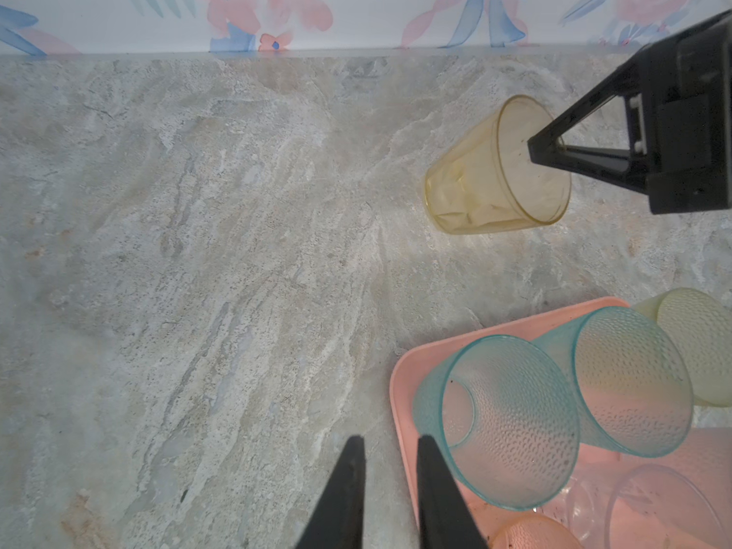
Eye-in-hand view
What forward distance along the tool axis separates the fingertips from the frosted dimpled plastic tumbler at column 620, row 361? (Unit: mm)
88 millimetres
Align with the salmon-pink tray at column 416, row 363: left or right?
right
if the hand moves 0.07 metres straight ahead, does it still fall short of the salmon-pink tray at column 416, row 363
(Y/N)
Y
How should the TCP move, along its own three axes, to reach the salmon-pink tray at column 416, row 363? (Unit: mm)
21 millimetres right, then 109 millimetres down, then 153 millimetres forward
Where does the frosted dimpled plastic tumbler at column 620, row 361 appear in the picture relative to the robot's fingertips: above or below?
above
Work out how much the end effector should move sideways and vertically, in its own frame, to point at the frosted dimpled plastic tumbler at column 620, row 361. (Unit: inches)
5.4 inches right, then 1.9 inches down
